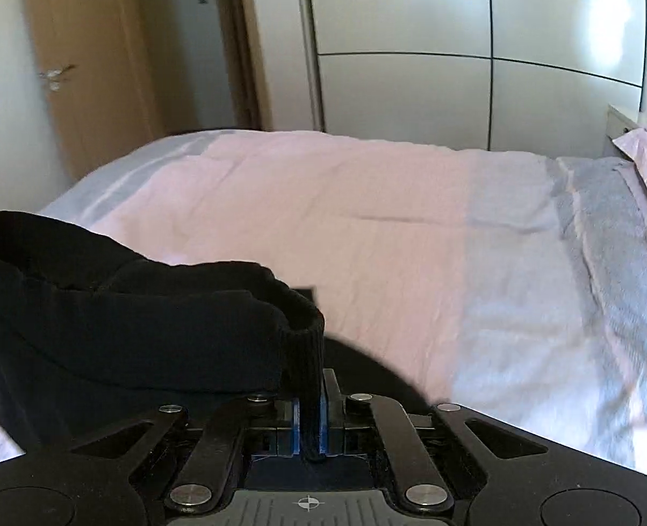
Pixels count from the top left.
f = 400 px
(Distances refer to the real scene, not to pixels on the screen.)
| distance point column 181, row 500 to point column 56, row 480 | 0.9 inches |
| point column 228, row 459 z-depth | 2.6 inches |
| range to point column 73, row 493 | 1.9 inches |
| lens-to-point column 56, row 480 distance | 2.0 inches |
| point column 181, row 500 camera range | 2.1 inches |
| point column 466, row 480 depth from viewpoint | 2.6 inches |
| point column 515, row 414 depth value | 18.1 inches |
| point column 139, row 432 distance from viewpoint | 3.0 inches |
